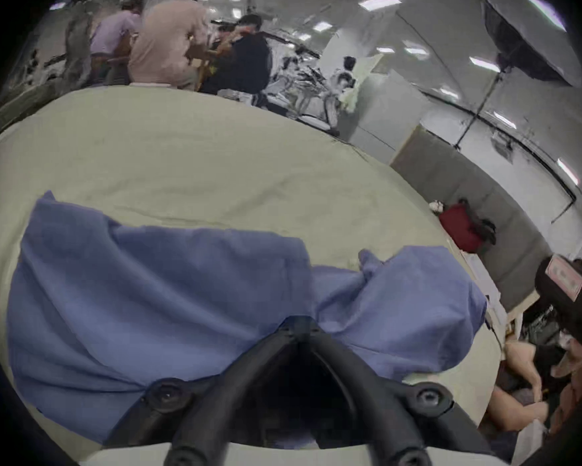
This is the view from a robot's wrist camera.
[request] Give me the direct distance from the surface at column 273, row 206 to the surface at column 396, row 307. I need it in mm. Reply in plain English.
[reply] In the real scene, the surface at column 273, row 206 and the surface at column 396, row 307 are separated by 178 mm, point to point.
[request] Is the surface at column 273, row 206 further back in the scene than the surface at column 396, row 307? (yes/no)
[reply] Yes
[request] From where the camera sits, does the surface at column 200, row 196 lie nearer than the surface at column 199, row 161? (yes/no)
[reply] Yes
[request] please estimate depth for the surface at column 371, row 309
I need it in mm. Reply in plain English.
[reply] The image puts the surface at column 371, row 309 at a depth of 144 mm.
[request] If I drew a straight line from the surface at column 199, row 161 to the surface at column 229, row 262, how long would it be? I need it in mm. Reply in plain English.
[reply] The straight-line distance between the surface at column 199, row 161 and the surface at column 229, row 262 is 181 mm.
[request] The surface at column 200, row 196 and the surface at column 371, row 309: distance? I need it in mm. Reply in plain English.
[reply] Measured point to point, the surface at column 200, row 196 and the surface at column 371, row 309 are 205 mm apart.
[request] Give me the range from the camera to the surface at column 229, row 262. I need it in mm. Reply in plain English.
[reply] Judging by eye, the surface at column 229, row 262 is 137 mm from the camera.
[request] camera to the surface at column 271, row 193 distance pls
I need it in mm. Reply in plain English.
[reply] The surface at column 271, row 193 has a depth from the camera of 254 mm.
